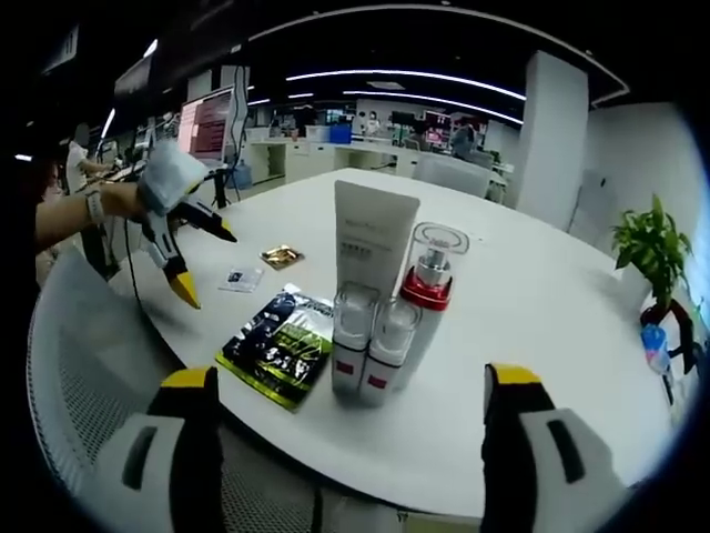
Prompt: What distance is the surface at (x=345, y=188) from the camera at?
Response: 0.153 meters

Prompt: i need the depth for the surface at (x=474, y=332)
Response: 0.286 meters

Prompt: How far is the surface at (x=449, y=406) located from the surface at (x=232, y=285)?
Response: 0.342 meters

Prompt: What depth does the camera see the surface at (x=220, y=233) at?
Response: 0.327 meters

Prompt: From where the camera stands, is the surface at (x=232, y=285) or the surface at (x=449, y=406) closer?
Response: the surface at (x=449, y=406)

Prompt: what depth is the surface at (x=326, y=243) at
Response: 0.465 meters

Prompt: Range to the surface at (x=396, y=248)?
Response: 0.152 meters

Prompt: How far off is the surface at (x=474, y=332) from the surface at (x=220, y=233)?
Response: 0.408 meters

